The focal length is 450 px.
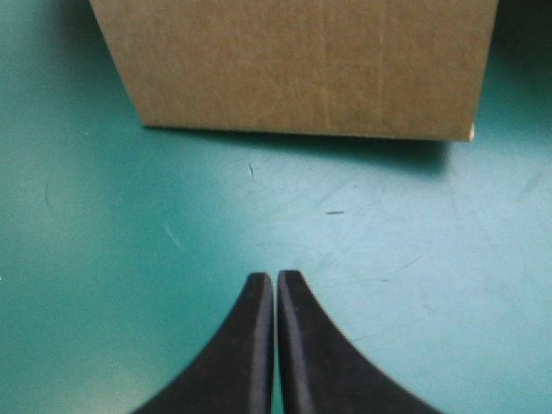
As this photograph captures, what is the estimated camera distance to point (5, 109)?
0.273m

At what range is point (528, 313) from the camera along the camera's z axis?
0.700ft

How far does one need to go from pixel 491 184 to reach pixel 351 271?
0.085 meters

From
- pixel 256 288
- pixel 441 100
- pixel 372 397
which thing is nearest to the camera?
pixel 372 397

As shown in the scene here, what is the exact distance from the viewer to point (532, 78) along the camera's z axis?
0.819ft

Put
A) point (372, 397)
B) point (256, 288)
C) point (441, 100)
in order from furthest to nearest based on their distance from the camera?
point (441, 100) → point (256, 288) → point (372, 397)

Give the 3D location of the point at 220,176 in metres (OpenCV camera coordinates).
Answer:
(-0.031, -0.017, 0.248)

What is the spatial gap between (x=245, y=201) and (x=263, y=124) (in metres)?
0.042

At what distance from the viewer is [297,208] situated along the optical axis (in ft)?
0.782

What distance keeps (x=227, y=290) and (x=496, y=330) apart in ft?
0.415

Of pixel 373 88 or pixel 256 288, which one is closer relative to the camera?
pixel 256 288

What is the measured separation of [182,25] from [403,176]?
0.436 ft

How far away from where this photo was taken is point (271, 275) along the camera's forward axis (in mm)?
227

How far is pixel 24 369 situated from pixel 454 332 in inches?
8.11

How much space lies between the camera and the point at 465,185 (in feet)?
0.768

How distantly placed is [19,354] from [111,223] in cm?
7.6

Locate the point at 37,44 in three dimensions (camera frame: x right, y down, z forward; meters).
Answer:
(-0.153, -0.104, 0.287)

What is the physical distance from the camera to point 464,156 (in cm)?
23.9

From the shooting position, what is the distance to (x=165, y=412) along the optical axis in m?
0.062

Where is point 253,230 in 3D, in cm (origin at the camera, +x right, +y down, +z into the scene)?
(-1.2, 1.2, 23.7)

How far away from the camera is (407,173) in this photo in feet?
0.784
